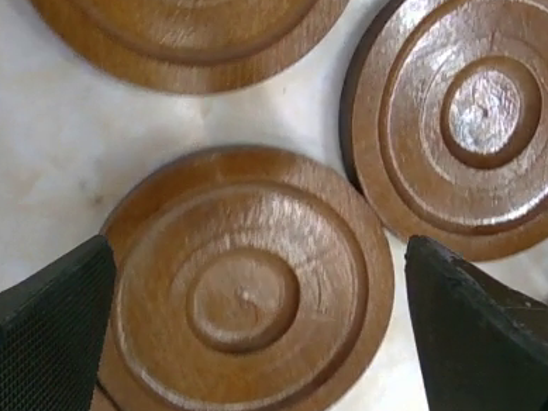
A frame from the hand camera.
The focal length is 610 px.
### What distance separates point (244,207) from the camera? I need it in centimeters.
20.3

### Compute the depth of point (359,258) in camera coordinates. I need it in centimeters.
21.8

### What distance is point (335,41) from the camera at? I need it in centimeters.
20.3

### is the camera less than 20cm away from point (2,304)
yes

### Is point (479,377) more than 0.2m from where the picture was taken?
no

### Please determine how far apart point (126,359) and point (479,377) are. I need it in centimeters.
13.5

